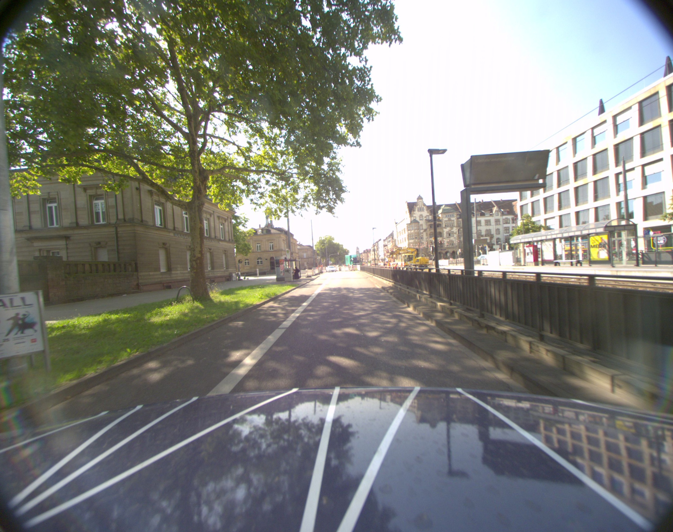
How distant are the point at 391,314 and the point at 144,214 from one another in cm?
2101

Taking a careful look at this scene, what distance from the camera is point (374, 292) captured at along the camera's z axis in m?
12.7

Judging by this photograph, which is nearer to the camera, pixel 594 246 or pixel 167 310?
pixel 167 310

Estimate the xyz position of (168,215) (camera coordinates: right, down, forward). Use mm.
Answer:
(-15237, -4788, 21331)

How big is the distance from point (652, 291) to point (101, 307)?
77.0 ft

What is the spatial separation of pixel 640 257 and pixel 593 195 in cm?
2841

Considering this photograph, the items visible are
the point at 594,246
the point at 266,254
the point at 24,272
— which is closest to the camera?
the point at 24,272

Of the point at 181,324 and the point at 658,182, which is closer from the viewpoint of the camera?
the point at 181,324

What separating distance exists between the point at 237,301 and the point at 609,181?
4734cm

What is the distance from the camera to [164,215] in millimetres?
20806

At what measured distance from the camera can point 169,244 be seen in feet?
68.8

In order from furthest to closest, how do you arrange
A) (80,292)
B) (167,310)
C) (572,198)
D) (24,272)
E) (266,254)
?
(266,254), (572,198), (80,292), (24,272), (167,310)

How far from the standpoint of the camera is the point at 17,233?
57.7ft

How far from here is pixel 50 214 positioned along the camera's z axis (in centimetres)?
1837

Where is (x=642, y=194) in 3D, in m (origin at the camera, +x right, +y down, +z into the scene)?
(36.04, -8.72, 27.96)

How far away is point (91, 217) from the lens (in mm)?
17792

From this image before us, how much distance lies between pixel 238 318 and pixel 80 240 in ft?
63.1

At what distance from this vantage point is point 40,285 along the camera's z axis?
1202 centimetres

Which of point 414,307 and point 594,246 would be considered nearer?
point 414,307

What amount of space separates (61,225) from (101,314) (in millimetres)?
14864

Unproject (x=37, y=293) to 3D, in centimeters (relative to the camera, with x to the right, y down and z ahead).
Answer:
(-1507, 126, 1185)

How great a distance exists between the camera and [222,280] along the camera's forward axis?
2943cm

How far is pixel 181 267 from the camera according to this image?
73.2 ft
